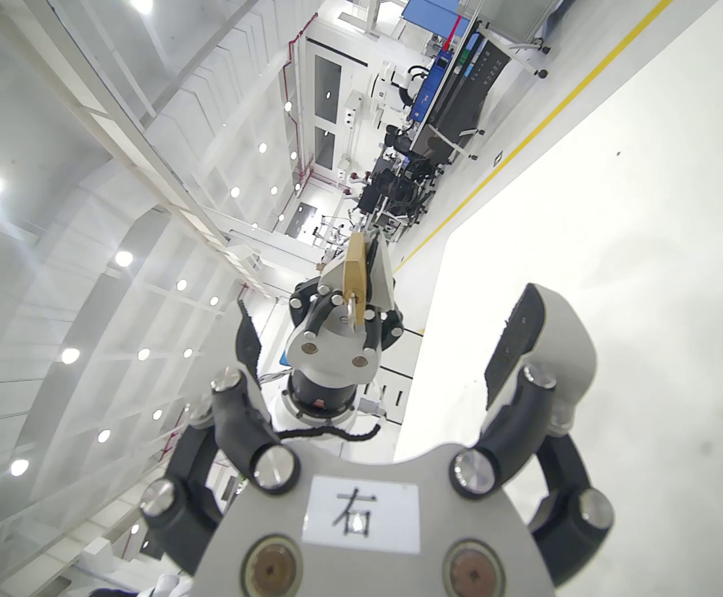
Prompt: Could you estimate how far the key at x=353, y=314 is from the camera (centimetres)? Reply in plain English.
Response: Roughly 15.7 cm.

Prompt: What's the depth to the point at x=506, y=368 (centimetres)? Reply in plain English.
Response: About 8.8 cm from the camera.

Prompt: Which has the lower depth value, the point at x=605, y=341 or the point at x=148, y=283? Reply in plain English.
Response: Should be the point at x=605, y=341.

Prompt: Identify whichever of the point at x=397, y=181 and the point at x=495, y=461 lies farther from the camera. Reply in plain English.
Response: The point at x=397, y=181 sits farther back.

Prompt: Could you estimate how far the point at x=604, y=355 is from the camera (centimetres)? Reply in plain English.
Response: It's roughly 21.0 cm from the lens.

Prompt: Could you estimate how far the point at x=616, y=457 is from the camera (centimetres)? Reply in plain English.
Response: That's 17.4 cm.

